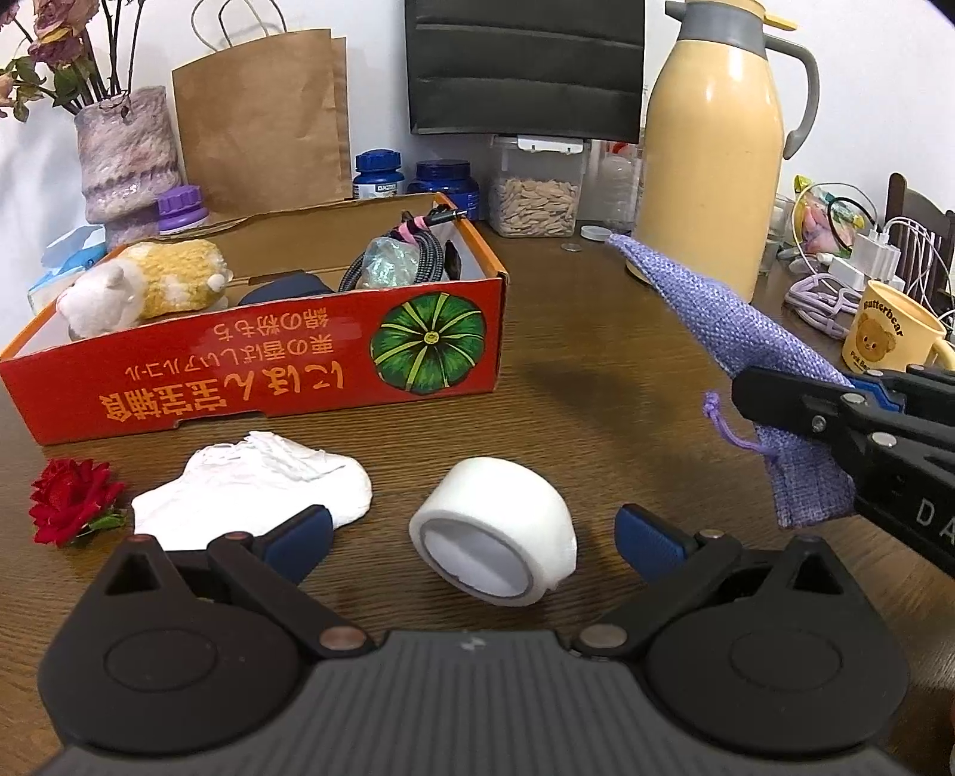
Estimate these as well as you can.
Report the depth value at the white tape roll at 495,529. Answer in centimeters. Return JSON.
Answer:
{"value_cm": 12.4}
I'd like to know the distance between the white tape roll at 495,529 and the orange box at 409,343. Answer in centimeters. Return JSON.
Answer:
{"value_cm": 12.0}
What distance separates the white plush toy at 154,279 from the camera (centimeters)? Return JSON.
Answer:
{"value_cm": 24.6}
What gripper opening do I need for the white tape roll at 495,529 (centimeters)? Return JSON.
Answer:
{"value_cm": 4.9}
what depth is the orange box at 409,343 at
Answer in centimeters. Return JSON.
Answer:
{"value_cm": 21.8}
